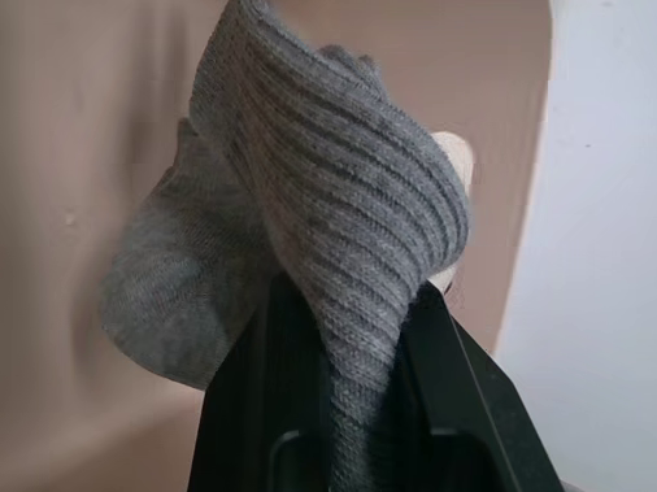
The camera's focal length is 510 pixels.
### Compared with point (218, 114), is the bunched grey sock near (330, 194) farther from the camera? True or false?
False

### i need the depth for point (96, 165)
No need to be exact. Tell me briefly.
Roughly 15 centimeters from the viewpoint.

### What's the range from the camera to point (317, 243)? No need to be exact. Tell me briefly.
Close to 7 centimeters.

### Camera distance of point (426, 216)? No need to be exact. Tell me briefly.
It's about 7 centimeters away.

### What distance separates point (123, 18) from the camera? No need to be exact. Tell me briefly.
About 15 centimeters.

### Depth reading at point (414, 278)? No need to be exact. Tell me briefly.
Looks like 7 centimeters.

### Does point (229, 60) fall at a range of less than 4 centimeters from the camera? True or false?
False

### Please compute the straight-line distance between point (229, 60) and point (426, 216). No need to be exact. Tell me briefly.
Just about 4 centimeters.

